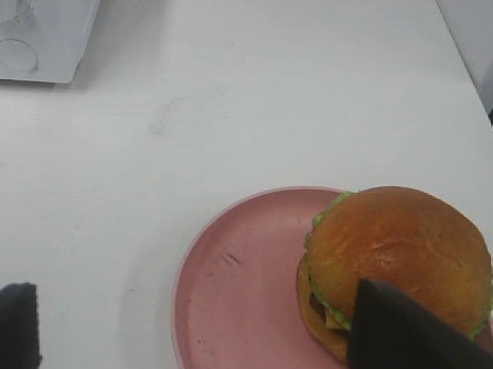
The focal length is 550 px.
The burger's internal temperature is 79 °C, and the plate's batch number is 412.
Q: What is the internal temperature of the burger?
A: 79 °C
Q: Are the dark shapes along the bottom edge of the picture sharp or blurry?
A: The dark shapes along the bottom edge are blurry.
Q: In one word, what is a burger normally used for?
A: Eating
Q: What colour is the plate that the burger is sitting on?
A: The plate is a dusty pink.
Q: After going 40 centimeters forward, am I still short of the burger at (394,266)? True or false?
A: False
